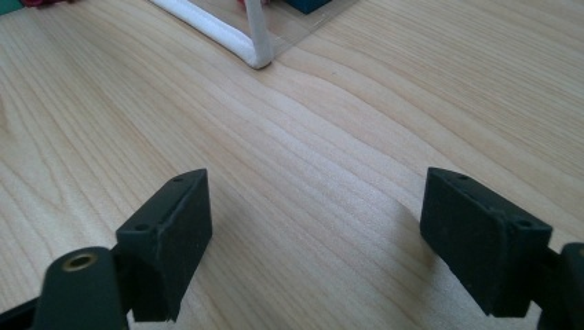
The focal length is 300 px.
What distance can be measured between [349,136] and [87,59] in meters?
0.13

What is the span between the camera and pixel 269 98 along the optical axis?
13.3cm

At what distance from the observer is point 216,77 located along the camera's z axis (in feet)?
0.46

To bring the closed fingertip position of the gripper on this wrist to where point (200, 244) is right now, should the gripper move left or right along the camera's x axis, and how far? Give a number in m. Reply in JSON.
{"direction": "left", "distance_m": 0.034}

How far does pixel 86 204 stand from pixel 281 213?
7.1 centimetres

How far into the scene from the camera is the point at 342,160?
11.7 centimetres

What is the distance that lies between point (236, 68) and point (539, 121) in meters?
0.14

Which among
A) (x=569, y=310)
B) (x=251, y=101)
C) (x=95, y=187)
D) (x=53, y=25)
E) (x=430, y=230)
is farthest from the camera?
(x=53, y=25)

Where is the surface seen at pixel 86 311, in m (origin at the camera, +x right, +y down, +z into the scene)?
(-0.032, 0.023, 0.046)

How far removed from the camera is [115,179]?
113mm

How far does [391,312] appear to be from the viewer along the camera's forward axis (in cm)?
9.0

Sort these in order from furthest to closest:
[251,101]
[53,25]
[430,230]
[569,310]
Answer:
[53,25] > [251,101] > [430,230] > [569,310]

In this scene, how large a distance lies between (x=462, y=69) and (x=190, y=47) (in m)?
0.13

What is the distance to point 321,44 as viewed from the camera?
151mm

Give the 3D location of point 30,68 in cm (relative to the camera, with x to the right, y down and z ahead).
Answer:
(-12.5, -4.6, 14.2)

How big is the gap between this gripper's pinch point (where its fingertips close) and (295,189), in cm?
0.8

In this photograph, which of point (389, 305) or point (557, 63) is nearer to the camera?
point (389, 305)

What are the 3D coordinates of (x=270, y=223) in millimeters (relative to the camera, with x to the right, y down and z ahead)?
(-7, 20, 104)

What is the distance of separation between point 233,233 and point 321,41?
0.10 metres

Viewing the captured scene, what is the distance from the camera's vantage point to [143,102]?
13.2cm

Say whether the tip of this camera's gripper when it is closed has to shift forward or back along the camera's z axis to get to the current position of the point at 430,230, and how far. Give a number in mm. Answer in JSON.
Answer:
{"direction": "back", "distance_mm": 23}

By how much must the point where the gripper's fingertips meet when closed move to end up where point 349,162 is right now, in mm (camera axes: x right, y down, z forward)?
(14, -7, 4)

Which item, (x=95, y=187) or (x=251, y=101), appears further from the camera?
(x=251, y=101)

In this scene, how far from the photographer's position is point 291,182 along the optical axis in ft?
0.37

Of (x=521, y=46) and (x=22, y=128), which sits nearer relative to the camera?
(x=22, y=128)

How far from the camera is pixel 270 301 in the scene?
92 mm

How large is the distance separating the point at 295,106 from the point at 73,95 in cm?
10.0
